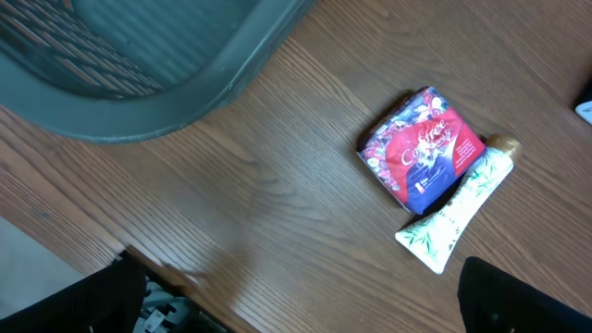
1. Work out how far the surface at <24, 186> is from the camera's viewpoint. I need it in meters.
approximately 0.380m
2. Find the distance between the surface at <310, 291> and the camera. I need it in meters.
approximately 0.430m
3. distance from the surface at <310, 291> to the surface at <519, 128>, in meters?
approximately 0.403m
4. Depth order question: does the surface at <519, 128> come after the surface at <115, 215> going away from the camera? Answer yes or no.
yes
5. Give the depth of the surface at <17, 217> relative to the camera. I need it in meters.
approximately 0.380m
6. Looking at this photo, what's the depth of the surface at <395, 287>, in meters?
approximately 0.445m
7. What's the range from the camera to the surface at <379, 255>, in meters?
approximately 0.440m
